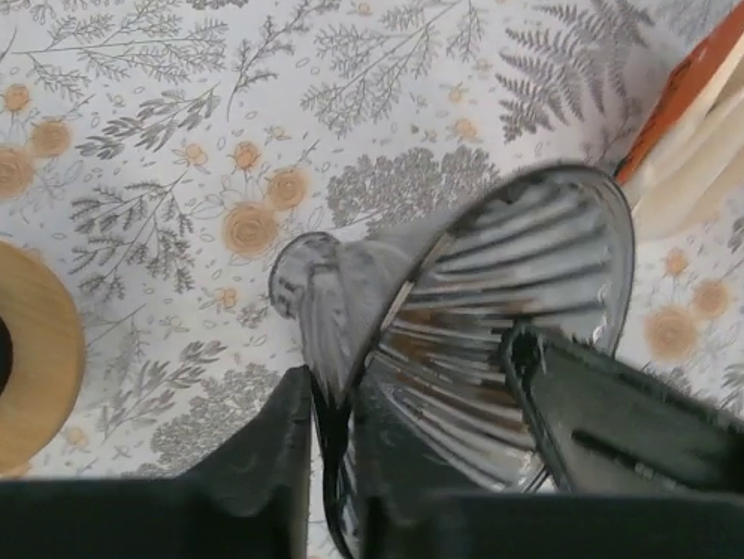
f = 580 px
Left or right: which way must the jaws travel to line up with the round wooden collar?
Answer:
left
After a 8in push forward along its pointing axis, is the end effector still shy of the round wooden collar? Return a boolean.
Answer:
false
